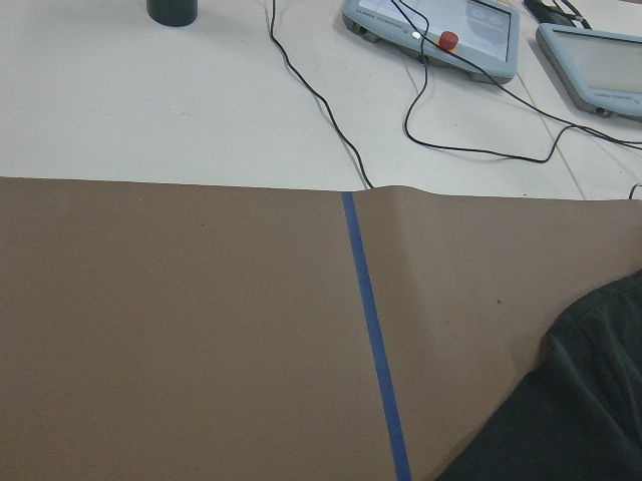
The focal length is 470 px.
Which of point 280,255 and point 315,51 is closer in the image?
point 280,255

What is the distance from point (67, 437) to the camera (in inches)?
10.93

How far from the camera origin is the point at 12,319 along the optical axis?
0.307m

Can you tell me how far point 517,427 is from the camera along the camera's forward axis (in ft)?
1.130

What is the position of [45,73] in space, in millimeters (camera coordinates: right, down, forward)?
(-339, -209, 571)

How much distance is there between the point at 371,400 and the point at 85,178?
0.384m

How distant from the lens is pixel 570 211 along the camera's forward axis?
48.8cm

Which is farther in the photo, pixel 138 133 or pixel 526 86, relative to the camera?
pixel 526 86

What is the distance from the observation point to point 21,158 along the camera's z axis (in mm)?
499

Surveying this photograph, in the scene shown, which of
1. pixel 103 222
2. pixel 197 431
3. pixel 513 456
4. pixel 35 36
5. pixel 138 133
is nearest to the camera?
pixel 197 431

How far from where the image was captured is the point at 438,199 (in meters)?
0.452

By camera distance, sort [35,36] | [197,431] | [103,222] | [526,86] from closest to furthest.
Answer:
[197,431] → [103,222] → [35,36] → [526,86]

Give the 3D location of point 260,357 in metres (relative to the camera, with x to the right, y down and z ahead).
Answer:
(-0.043, 0.081, 0.330)

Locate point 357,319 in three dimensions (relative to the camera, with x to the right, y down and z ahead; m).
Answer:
(0.028, 0.059, 0.363)

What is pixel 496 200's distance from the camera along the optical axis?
471 millimetres

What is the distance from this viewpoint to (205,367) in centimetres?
31.8

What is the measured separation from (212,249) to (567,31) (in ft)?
2.783

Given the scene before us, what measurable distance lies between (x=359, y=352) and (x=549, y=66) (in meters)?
0.751

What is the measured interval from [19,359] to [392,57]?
665 mm

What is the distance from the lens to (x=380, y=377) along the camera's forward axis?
0.342 meters

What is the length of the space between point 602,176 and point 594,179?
19 mm

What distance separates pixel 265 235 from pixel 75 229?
0.143 metres

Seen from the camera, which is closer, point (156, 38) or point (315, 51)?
point (156, 38)
